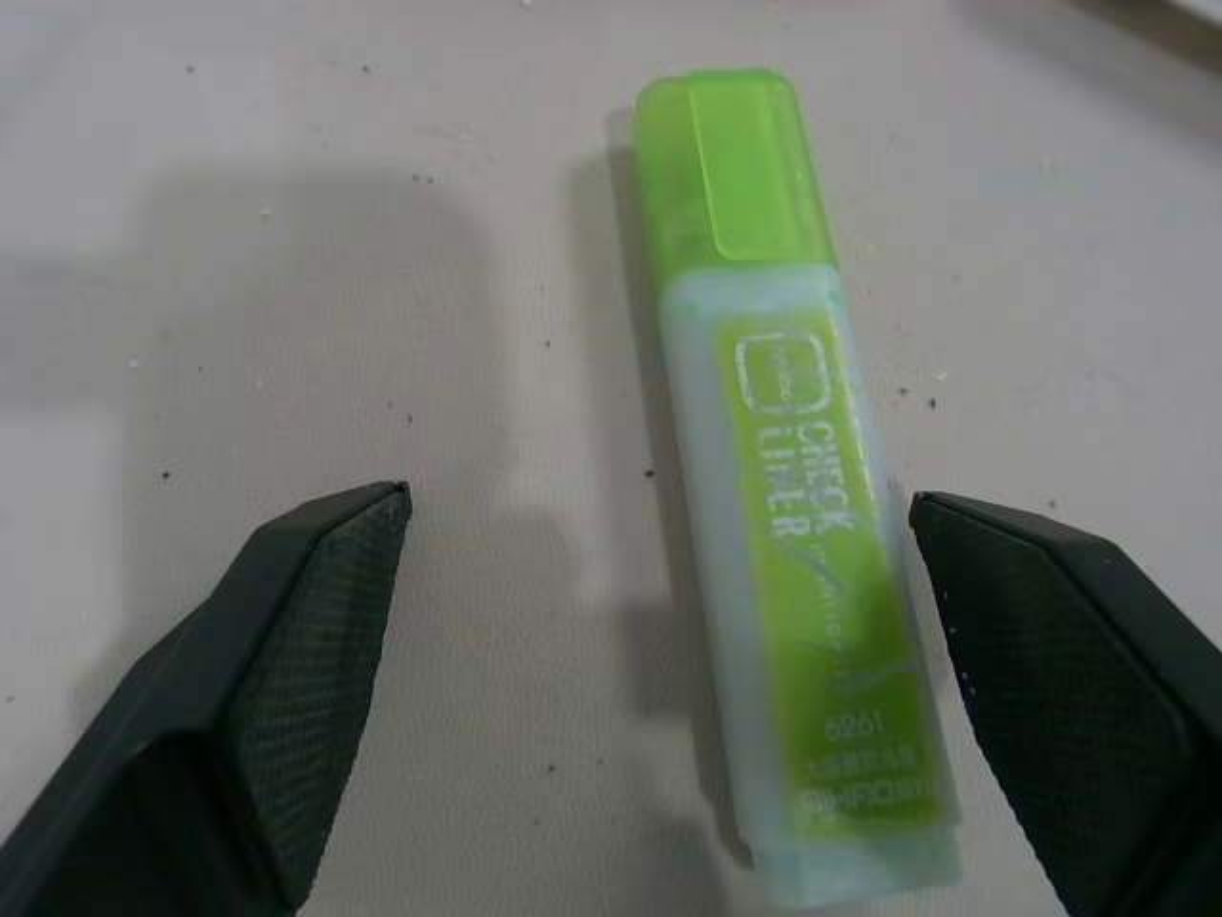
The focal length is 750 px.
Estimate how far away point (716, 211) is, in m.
0.10
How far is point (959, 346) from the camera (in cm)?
11.9
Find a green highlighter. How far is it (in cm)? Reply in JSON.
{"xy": [846, 812], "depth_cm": 8.2}
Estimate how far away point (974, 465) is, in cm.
11.3
